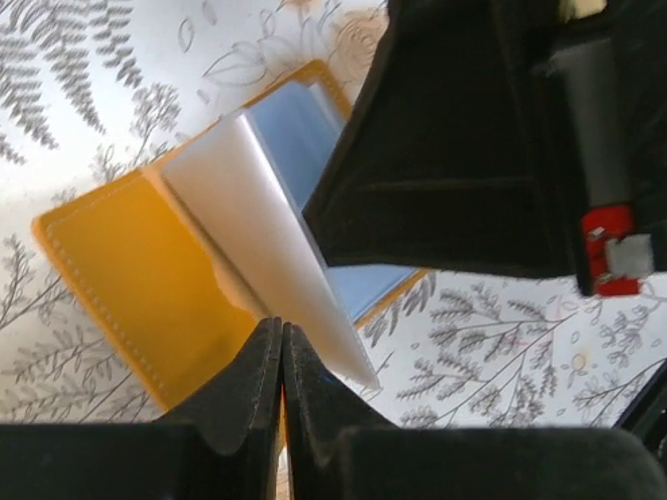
**Question:** How far away from the viewer does the point at (73, 305) sit?
**Answer:** 188 millimetres

**Question:** What depth would a depth sensor at the camera report for the point at (569, 235)?
**Answer:** 103 millimetres

**Question:** Depth estimate for the point at (387, 99), please.
**Answer:** 124 millimetres

**Question:** How far are the point at (446, 22) and the point at (569, 235) from each other?
**Answer:** 47 millimetres

**Question:** How far into the scene is the point at (642, 46), counting from the camera?
**Answer:** 81 millimetres

**Question:** Straight-line distance, the point at (387, 99) to the point at (642, 46)?
**Answer:** 54 millimetres

